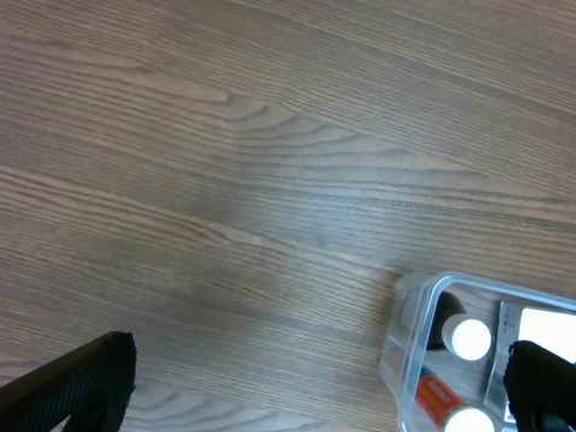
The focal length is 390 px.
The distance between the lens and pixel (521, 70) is 39.9 centimetres.
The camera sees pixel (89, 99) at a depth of 37.0 centimetres.
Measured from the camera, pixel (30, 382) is 7.0 centimetres away.
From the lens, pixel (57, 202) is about 36.6 centimetres away.
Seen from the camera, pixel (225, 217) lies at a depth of 37.5 centimetres.
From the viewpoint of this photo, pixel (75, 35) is 37.1 centimetres away.
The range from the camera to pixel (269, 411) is 37.3 centimetres.
